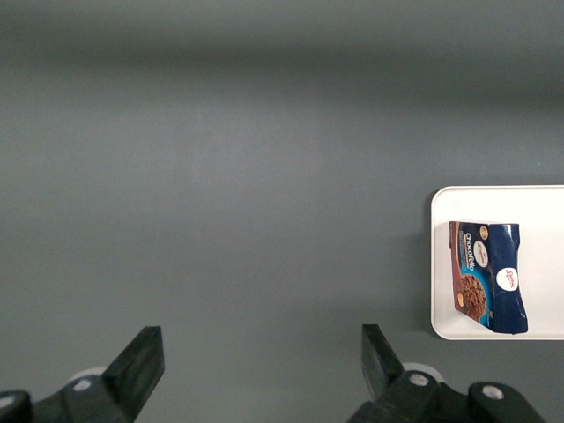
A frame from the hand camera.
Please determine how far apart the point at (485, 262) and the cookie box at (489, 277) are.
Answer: approx. 1.7 cm
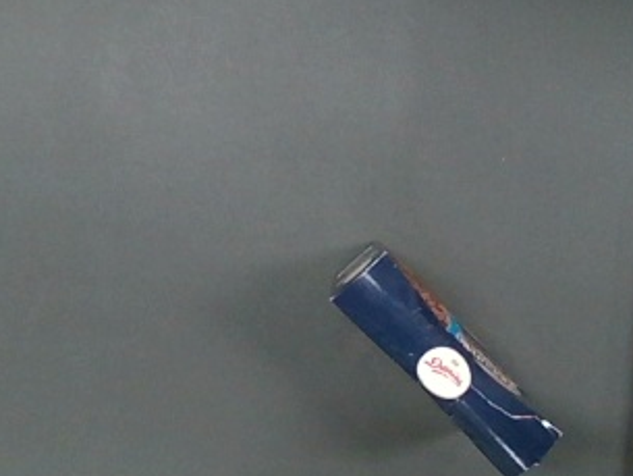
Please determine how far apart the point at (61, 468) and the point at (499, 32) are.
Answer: approx. 40.5 cm
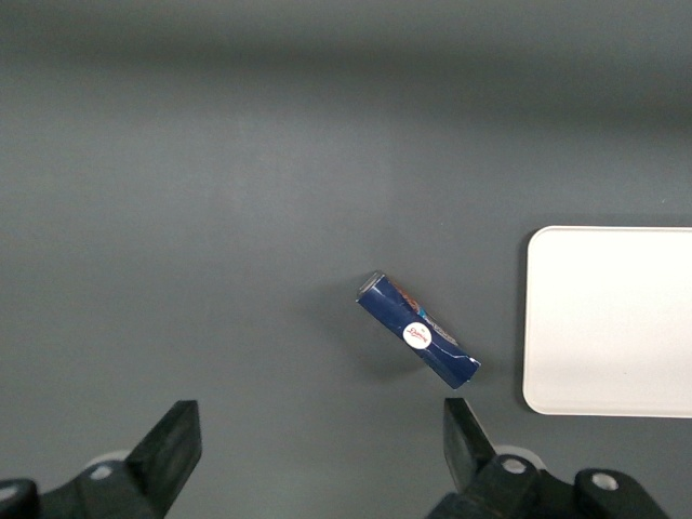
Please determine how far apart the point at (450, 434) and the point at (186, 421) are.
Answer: approx. 8.8 cm
